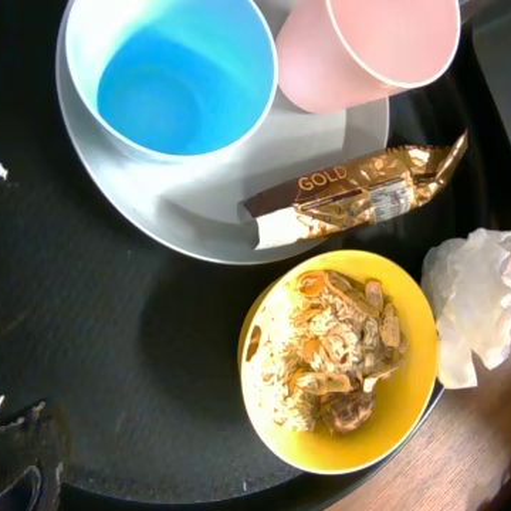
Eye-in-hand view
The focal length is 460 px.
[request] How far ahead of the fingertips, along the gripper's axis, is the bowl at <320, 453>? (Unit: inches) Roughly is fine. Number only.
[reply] 4
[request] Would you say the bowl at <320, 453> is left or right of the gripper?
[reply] right
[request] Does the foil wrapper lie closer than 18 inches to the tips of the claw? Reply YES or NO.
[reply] YES
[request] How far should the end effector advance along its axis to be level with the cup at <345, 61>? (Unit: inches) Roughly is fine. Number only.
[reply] 6
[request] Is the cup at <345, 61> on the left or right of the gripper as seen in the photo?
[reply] right
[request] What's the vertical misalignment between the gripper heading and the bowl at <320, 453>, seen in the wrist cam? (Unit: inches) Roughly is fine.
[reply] 6 down
